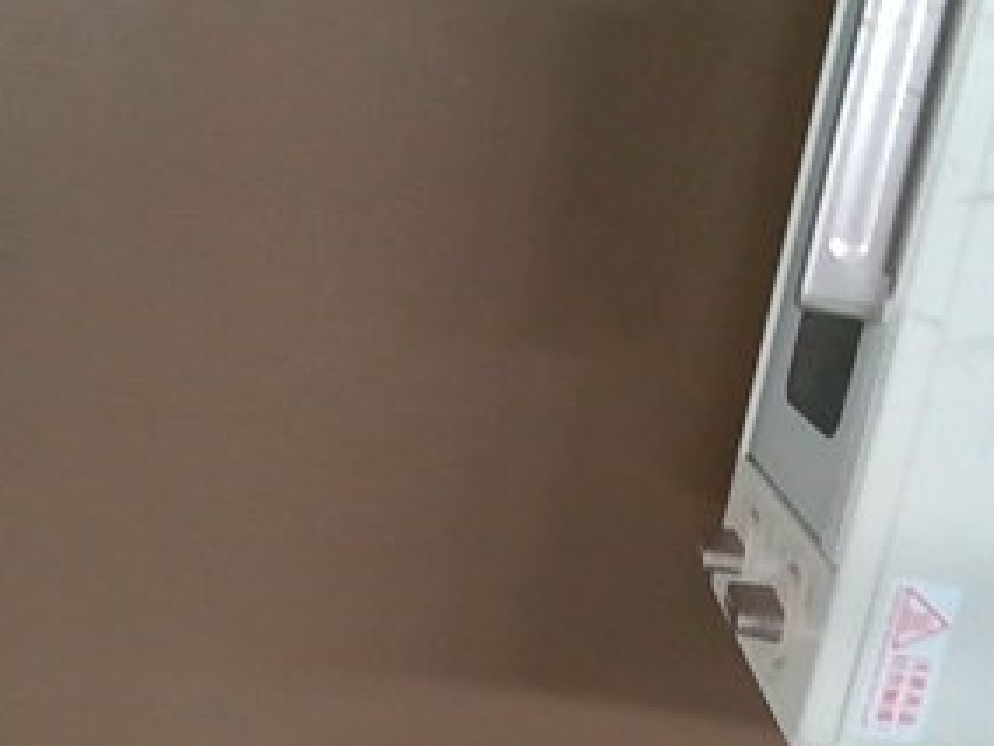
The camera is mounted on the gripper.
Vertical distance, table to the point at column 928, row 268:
21.0 centimeters.
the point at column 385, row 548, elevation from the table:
0.0 centimeters.
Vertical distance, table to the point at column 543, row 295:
0.0 centimeters.
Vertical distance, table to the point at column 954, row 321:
21.0 centimeters.
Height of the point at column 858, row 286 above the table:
19.5 centimeters.
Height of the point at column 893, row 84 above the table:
19.3 centimeters.
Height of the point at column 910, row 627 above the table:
21.1 centimeters.
